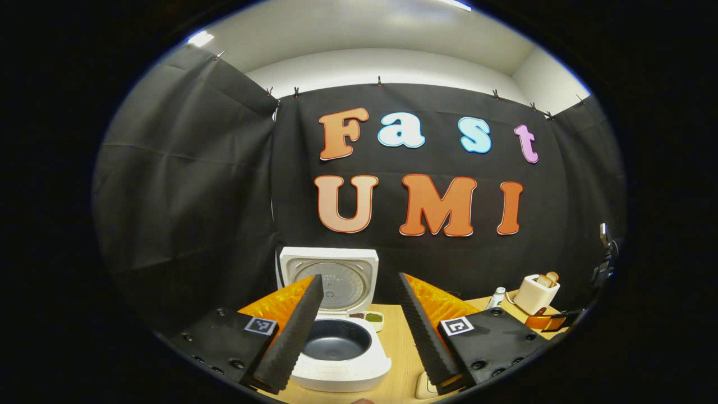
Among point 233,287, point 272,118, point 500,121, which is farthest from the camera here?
point 272,118

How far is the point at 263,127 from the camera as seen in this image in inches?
35.28

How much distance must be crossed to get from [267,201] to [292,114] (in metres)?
0.668

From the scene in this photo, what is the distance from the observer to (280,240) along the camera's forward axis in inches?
39.20

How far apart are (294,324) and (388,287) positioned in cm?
89.7

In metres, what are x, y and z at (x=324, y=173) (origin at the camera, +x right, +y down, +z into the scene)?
(-0.191, -0.188, 0.940)

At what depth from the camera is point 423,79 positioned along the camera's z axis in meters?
0.857

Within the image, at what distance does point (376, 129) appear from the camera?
87.8cm

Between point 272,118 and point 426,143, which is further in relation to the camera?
point 272,118

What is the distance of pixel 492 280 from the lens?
70.7 centimetres

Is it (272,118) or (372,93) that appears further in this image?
(272,118)

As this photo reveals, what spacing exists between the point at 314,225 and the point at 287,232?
18.6 centimetres

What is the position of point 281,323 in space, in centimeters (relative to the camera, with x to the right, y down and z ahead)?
(-4.4, 7.6, 7.3)

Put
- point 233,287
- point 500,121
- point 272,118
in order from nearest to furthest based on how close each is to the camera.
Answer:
1. point 233,287
2. point 500,121
3. point 272,118

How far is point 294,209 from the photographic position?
979mm

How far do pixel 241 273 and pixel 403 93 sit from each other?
4.671ft

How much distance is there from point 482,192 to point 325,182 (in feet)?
2.695

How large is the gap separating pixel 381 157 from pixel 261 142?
0.704 m

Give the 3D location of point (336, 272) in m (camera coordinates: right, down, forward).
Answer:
(-0.057, 0.192, 0.415)

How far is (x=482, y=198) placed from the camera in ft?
2.453

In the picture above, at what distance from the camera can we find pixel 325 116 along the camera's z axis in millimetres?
945

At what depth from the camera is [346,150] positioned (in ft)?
2.986

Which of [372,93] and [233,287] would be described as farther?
[372,93]
